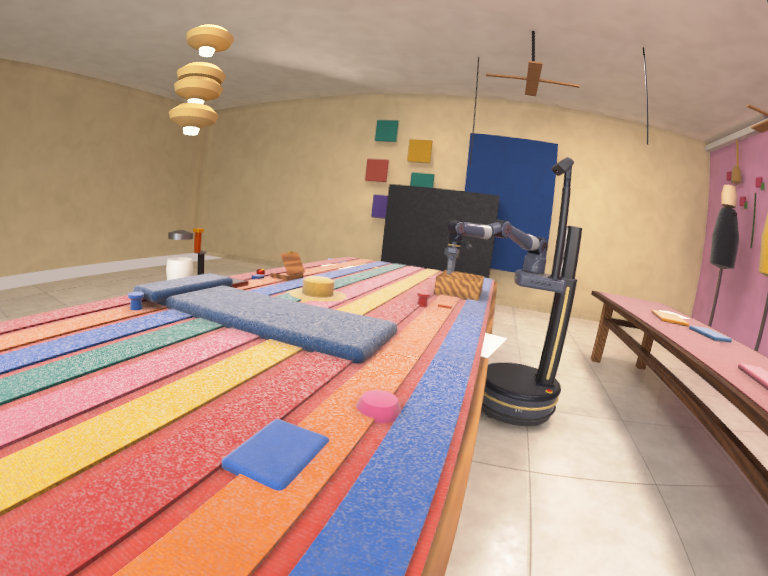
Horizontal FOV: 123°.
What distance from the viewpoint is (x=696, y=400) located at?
53.76 inches

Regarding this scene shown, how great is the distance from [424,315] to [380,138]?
5.260 metres

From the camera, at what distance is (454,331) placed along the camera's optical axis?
1420 millimetres

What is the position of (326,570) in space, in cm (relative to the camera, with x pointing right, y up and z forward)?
(-6.9, -34.1, 33.6)

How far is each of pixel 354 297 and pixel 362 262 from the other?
1.469 meters

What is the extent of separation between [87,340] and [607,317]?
4102mm

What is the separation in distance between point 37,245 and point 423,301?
667.3 centimetres

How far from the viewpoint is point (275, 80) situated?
5.578m

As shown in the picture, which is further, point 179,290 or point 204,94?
point 204,94

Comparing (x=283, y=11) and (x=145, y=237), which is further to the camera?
(x=145, y=237)

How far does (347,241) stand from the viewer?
674.9 cm

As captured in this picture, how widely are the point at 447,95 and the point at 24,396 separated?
22.006ft

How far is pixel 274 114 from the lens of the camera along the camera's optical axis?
6883mm

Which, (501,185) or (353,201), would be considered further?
(353,201)

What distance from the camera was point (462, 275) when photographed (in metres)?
2.475

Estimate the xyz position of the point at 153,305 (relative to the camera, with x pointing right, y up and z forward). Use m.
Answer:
(-0.933, -0.071, 1.247)

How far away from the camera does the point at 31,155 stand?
11.910 feet

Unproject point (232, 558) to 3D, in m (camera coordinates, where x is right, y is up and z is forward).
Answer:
(-0.185, -0.330, 0.324)

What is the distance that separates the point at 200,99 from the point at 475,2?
2.841 meters

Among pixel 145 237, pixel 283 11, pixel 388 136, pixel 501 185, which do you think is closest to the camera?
pixel 283 11

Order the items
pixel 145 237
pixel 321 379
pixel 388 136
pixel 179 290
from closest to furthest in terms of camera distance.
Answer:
pixel 321 379
pixel 179 290
pixel 388 136
pixel 145 237

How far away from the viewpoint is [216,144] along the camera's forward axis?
7491 mm

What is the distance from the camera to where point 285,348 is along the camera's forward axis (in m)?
1.041
